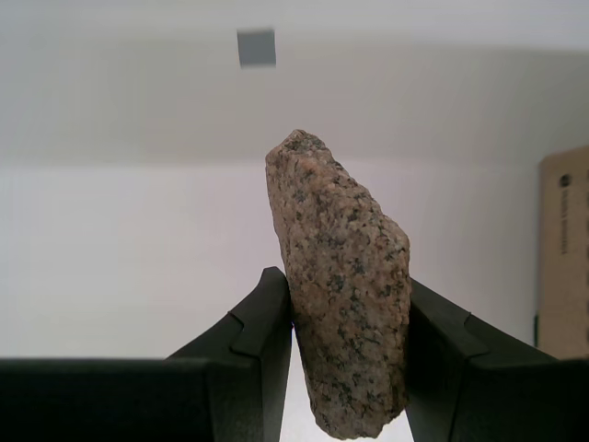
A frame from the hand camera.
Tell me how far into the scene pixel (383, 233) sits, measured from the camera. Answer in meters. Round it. 0.07 m
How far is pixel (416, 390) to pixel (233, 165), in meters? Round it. 0.18 m
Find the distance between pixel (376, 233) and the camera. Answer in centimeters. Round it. 7 cm
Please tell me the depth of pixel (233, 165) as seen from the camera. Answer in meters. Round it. 0.23 m
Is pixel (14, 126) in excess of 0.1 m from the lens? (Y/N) Y
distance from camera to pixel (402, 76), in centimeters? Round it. 24 cm
